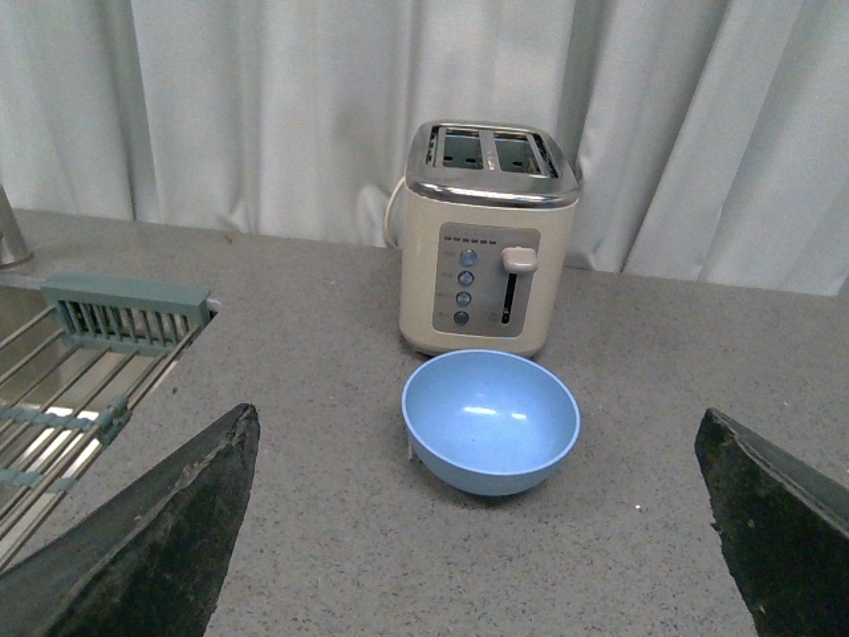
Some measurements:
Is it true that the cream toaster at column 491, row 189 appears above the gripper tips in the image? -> Yes
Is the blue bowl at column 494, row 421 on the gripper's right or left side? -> Right
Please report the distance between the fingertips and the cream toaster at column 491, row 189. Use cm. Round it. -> 36 centimeters
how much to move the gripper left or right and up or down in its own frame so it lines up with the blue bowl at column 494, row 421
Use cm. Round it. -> 5 centimeters to the right, then 23 centimeters down
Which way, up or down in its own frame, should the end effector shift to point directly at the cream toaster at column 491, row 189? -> Down
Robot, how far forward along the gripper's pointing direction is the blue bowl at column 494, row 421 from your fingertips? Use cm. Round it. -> 28 centimeters
